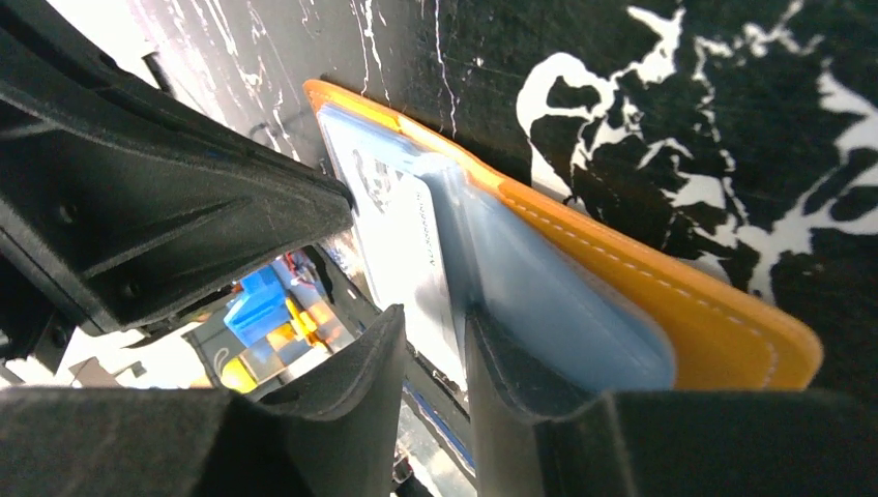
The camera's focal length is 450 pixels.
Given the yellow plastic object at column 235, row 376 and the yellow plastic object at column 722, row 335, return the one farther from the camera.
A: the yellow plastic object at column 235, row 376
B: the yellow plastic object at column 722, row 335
A
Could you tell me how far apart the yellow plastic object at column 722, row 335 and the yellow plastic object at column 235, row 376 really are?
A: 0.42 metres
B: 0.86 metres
B
